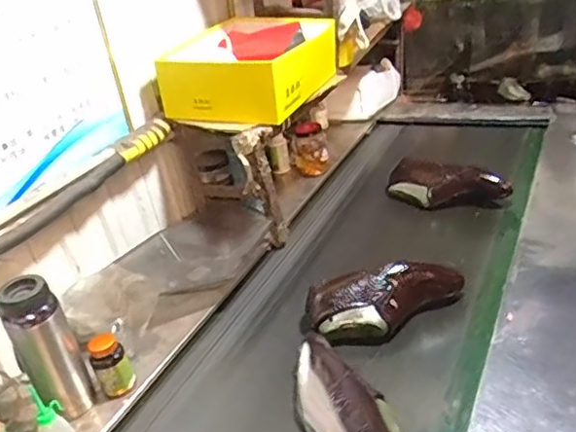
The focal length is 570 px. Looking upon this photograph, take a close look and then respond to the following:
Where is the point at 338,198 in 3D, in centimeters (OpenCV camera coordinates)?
(12.2, -4.2, 139.7)

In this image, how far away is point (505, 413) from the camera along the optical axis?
76.6cm

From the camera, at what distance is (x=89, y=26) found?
3.142 feet

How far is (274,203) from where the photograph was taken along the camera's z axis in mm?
1138

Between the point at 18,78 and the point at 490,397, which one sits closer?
the point at 490,397

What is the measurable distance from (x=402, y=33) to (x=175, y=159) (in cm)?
70.9

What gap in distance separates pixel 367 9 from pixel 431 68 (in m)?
0.268

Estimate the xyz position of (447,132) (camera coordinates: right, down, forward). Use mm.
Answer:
(391, -205, 1410)

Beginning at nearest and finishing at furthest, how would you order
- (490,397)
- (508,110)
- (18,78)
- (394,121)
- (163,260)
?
(490,397) < (18,78) < (163,260) < (508,110) < (394,121)

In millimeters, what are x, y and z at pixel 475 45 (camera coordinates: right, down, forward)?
(469, -428, 1437)

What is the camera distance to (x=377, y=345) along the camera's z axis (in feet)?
3.116

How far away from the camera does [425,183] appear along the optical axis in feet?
4.017

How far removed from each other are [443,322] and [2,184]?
744mm

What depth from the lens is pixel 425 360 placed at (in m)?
0.957

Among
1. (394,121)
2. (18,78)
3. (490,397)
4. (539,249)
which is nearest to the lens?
(490,397)

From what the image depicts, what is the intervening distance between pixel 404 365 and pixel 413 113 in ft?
2.625

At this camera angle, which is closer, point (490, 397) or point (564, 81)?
point (490, 397)

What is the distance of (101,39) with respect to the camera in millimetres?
986

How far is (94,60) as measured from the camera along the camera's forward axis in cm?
98.5

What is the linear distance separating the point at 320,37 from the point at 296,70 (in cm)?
12.7

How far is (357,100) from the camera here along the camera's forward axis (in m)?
1.525

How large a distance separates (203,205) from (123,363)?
1.382ft

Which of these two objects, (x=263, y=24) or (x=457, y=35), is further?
(x=457, y=35)
